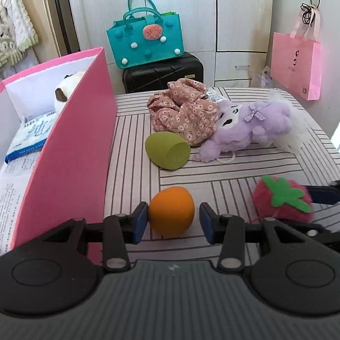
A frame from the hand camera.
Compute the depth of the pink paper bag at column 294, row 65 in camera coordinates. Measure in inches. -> Estimated at 25.0 in.
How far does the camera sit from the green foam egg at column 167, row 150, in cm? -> It's 19.9 cm away.
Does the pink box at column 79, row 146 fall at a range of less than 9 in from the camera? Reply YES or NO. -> YES
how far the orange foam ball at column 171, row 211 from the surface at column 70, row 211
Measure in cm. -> ~7.2 cm
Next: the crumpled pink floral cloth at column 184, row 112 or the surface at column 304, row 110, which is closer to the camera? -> That's the crumpled pink floral cloth at column 184, row 112.
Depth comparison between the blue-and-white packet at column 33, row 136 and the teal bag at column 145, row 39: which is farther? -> The more distant is the teal bag.
